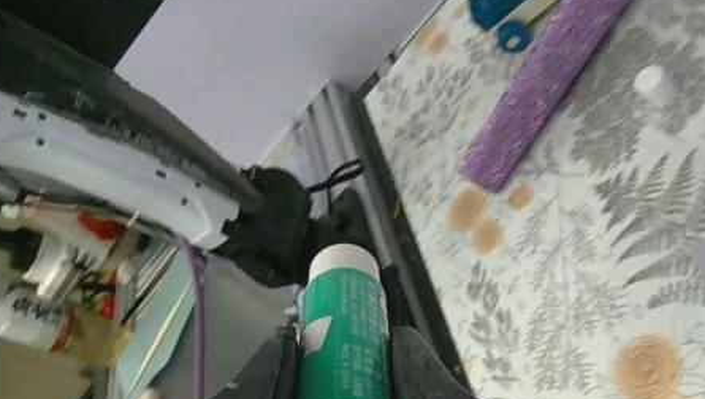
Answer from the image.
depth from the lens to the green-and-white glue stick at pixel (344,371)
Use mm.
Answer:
123 millimeters
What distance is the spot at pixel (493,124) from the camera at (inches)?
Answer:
20.8 inches
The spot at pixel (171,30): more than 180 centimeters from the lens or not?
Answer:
no
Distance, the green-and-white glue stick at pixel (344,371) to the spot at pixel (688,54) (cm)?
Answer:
42.3 centimeters
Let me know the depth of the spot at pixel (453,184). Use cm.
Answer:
59.3 centimeters
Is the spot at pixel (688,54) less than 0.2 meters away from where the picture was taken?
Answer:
no
